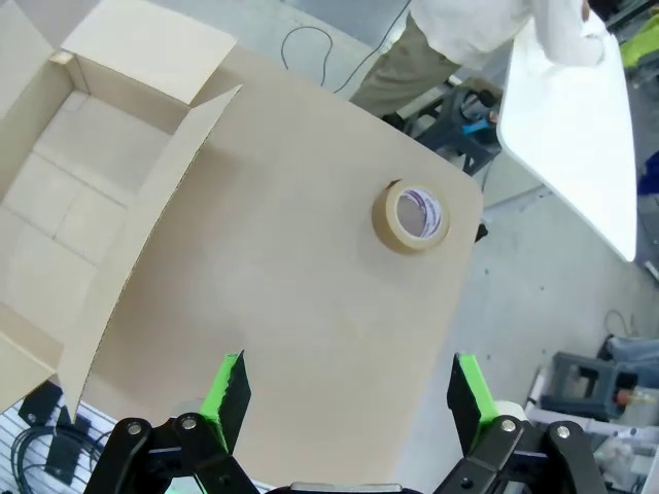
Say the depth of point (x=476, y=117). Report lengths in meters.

1.26

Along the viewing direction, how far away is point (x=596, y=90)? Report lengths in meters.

0.90

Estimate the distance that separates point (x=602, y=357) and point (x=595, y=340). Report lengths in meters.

0.16

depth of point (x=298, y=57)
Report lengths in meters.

1.57

